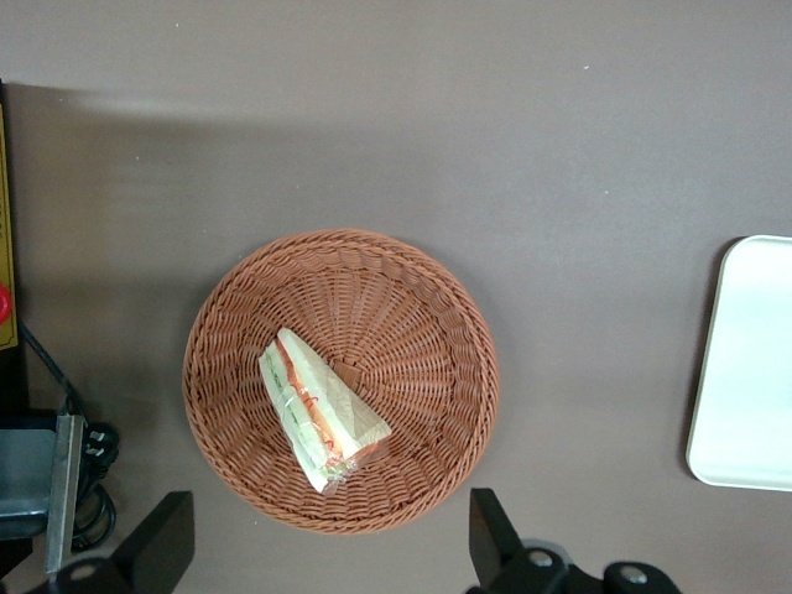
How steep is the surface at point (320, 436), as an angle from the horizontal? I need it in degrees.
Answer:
About 42°.
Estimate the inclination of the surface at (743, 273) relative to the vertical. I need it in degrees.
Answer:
About 89°.
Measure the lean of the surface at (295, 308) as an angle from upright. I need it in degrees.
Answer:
About 86°.
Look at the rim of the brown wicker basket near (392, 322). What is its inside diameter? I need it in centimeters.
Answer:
About 27.4 centimeters.
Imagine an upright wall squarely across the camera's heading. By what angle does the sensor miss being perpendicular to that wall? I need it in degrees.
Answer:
About 7°.
